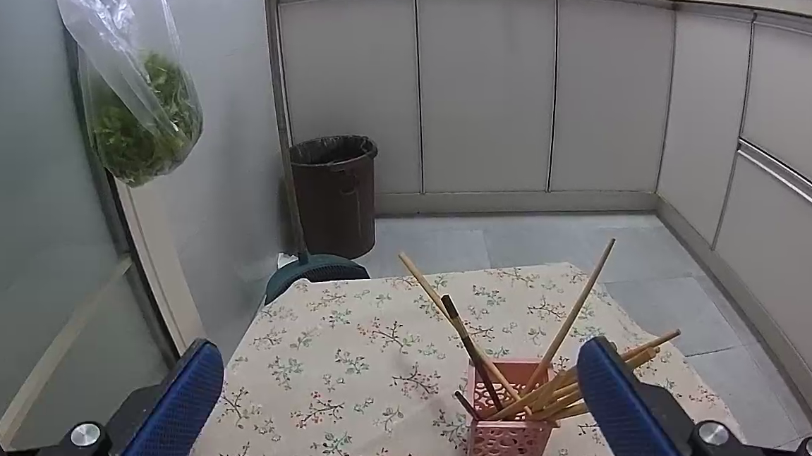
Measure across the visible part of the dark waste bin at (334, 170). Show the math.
Actual size: about 20.9 cm
Edge pixels: (296, 196), (373, 196)
Size in the image = 373 - 296 = 77 px
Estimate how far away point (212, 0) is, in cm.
76.4
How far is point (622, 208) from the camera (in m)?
1.377
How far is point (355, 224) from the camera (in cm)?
118.7
